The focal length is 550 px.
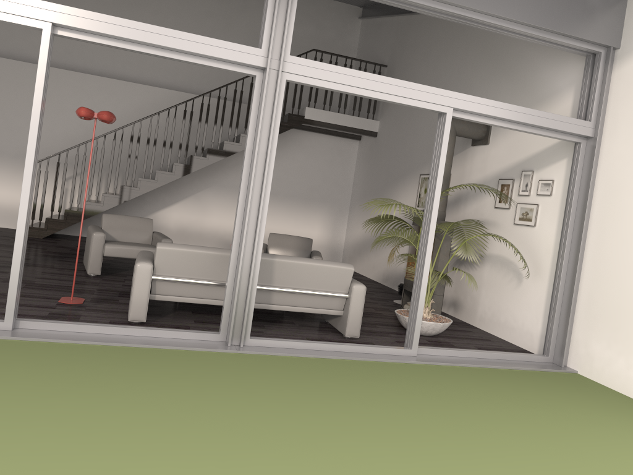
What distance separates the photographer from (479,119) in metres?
4.93

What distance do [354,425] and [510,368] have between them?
2356 mm

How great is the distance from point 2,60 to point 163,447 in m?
9.47

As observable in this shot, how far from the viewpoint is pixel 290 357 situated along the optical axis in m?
4.31

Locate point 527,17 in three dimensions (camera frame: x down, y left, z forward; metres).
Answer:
(-1.76, -1.87, 4.85)

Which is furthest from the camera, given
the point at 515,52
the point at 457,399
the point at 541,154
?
the point at 515,52

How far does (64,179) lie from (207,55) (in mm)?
6124

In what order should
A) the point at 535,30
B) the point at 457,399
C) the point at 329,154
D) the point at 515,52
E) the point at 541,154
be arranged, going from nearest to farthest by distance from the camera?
the point at 457,399 → the point at 535,30 → the point at 541,154 → the point at 515,52 → the point at 329,154

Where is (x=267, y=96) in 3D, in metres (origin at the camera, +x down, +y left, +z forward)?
(-0.94, 0.39, 4.31)

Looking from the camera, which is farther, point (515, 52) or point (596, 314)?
point (515, 52)

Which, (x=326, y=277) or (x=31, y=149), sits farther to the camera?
(x=326, y=277)

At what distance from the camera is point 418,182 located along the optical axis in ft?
28.8

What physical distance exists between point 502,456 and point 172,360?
221cm

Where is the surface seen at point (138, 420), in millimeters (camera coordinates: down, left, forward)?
(1042, 911, 2799)

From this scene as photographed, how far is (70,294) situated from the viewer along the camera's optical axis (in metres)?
5.38

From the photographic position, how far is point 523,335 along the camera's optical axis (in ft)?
19.4

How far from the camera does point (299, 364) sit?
415 centimetres

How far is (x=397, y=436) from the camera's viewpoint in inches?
121

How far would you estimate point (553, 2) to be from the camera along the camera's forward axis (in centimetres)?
492

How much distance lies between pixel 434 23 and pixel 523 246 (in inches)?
178

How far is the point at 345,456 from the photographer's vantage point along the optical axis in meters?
2.72

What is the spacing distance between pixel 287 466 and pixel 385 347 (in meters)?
2.33

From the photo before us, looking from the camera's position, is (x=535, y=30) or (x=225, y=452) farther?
(x=535, y=30)
